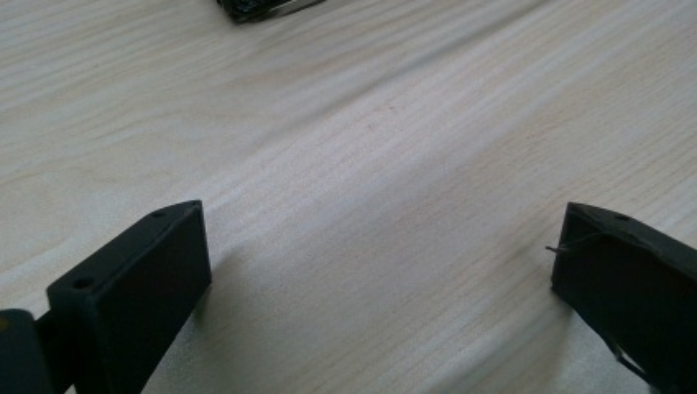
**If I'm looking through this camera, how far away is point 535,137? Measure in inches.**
4.6 in.

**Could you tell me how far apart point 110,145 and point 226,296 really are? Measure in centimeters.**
6.7 cm.

